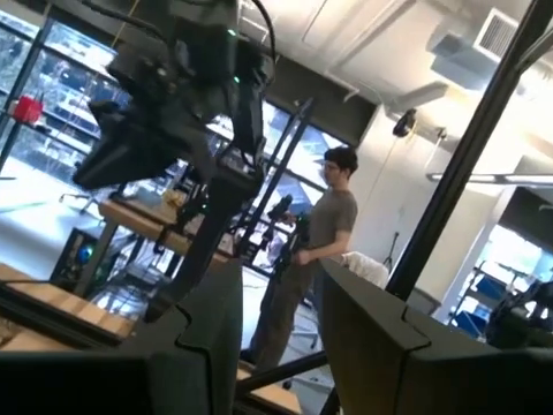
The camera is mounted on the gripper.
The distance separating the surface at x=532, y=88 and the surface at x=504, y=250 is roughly 2.35 m.
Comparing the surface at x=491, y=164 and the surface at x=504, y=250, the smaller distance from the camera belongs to the surface at x=491, y=164.
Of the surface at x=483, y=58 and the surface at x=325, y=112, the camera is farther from the surface at x=325, y=112.
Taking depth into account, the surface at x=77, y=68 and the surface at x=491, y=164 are 4.53 m apart.
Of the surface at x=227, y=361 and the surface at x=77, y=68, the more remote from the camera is the surface at x=77, y=68.
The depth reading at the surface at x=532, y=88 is 2.96 m.
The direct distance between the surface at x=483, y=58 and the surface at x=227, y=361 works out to 3.19 m.
